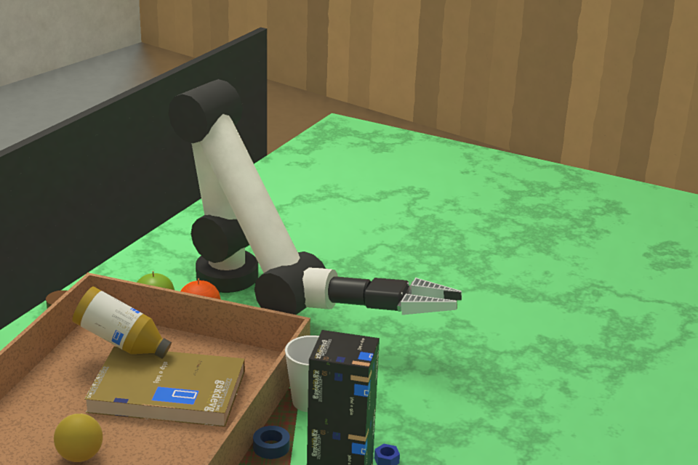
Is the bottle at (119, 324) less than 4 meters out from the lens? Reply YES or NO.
YES.
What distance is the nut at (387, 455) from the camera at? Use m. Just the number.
1.6
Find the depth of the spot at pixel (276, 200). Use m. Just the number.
2.3
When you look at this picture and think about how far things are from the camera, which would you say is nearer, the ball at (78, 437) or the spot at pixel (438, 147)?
ball at (78, 437)
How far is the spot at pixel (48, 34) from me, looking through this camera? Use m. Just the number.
5.6
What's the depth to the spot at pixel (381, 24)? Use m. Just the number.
5.1
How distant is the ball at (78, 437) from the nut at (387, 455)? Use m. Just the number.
0.4
